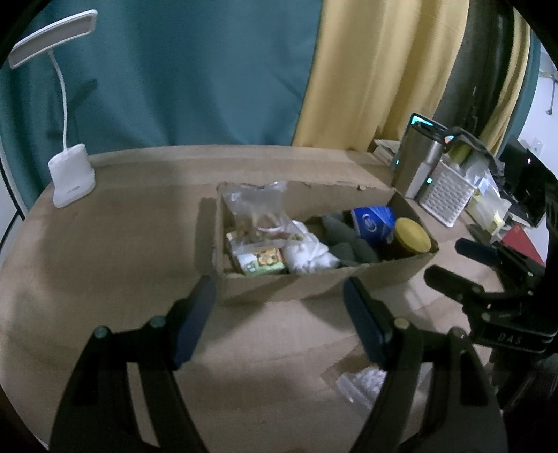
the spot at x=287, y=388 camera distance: 15.1 centimetres
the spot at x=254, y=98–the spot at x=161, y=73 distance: 20.3 centimetres
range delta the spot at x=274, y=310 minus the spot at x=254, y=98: -18.6 centimetres
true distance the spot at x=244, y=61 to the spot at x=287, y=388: 49.8 centimetres
